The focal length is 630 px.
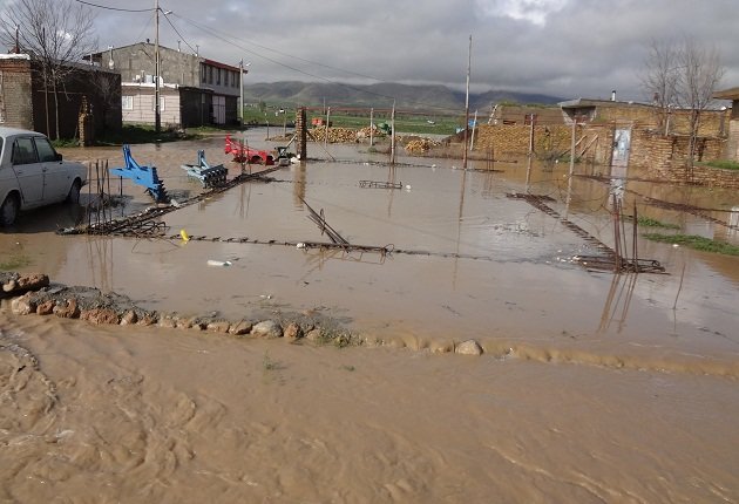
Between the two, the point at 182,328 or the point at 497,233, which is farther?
the point at 497,233

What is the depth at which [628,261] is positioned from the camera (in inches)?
380

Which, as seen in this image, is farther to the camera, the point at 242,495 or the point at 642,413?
the point at 642,413

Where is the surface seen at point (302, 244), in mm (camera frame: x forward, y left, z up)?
(9633, 1037, 117)

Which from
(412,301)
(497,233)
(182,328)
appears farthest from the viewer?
(497,233)

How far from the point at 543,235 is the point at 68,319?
338 inches

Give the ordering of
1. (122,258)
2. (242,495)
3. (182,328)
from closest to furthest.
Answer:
1. (242,495)
2. (182,328)
3. (122,258)

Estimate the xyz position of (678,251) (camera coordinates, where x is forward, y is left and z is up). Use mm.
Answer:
(10977, -5413, 10)

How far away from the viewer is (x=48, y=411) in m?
4.27

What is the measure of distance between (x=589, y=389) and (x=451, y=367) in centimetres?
115

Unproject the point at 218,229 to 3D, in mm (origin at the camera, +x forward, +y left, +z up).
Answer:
(10828, 2604, 395)

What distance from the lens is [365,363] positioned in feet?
17.7

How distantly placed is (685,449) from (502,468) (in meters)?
1.38

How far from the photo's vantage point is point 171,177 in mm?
18094

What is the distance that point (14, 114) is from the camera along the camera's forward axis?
85.3 feet

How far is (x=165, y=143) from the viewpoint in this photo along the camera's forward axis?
3256 centimetres

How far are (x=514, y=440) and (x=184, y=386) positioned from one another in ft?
8.09

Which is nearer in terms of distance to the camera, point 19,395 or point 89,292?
point 19,395

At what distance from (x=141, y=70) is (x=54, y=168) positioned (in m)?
50.4

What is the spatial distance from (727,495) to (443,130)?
246 ft

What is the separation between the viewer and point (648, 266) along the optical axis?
9461 mm

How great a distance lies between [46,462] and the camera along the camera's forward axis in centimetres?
370

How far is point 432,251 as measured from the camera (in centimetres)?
989
